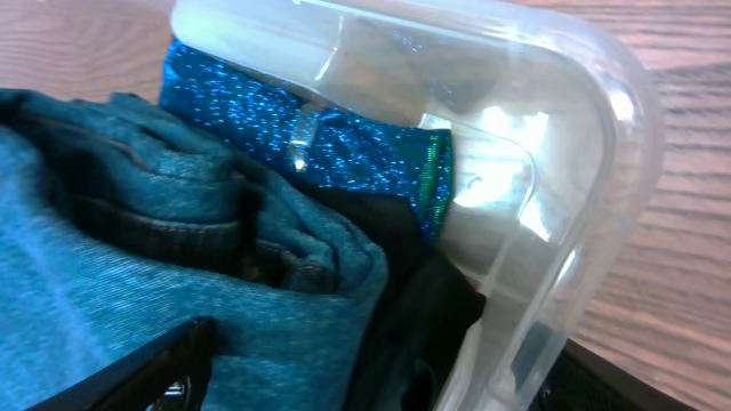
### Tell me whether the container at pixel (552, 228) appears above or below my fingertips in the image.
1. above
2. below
1

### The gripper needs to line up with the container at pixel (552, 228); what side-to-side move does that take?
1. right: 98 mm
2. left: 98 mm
1

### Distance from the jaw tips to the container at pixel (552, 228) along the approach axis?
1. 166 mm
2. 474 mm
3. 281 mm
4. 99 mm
4

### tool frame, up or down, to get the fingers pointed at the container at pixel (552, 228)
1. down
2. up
1

